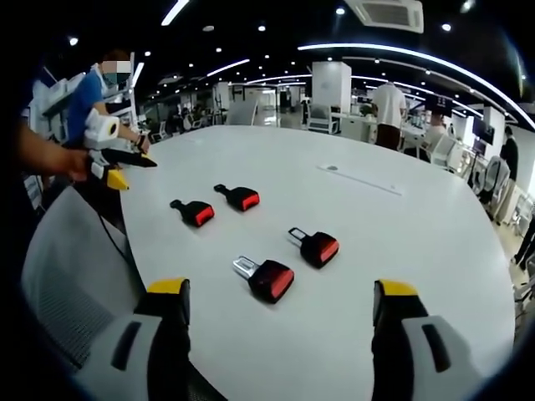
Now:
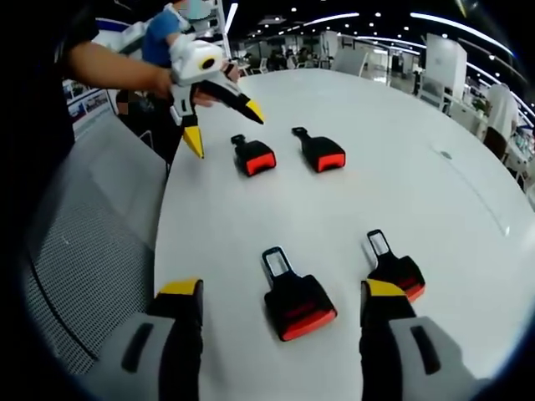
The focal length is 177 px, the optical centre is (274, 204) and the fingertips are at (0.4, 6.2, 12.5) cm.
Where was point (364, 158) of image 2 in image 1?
[273, 190]
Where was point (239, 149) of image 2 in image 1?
[183, 210]
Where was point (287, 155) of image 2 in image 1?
[218, 206]
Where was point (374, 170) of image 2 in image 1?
[281, 197]
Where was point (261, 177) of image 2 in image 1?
[207, 225]
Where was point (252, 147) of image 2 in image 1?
[191, 207]
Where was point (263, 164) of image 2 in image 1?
[206, 215]
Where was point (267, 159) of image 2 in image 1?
[208, 211]
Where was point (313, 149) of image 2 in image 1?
[235, 197]
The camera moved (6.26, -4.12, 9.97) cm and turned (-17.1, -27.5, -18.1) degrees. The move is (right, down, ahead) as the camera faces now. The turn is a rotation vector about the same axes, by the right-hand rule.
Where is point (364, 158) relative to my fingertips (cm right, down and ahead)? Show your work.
Same point in image 1: (273, 190)
Lens distortion: too large to triangulate
Estimated depth: about 26.9 cm
Right of the camera: about 15.6 cm
Down from the camera: about -7.9 cm
Offset = (right, down, depth) - fingertips = (15.6, -7.9, 26.9) - (0.4, 6.2, 12.5) = (15.2, -14.1, 14.4) cm
Between the fingers? no
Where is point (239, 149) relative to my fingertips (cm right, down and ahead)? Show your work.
Same point in image 1: (183, 210)
Lens distortion: too large to triangulate
Estimated depth: about 26.9 cm
Right of the camera: about -5.5 cm
Down from the camera: about -8.7 cm
Offset = (right, down, depth) - fingertips = (-5.5, -8.7, 26.9) - (0.4, 6.2, 12.5) = (-5.9, -14.9, 14.4) cm
Between the fingers? no
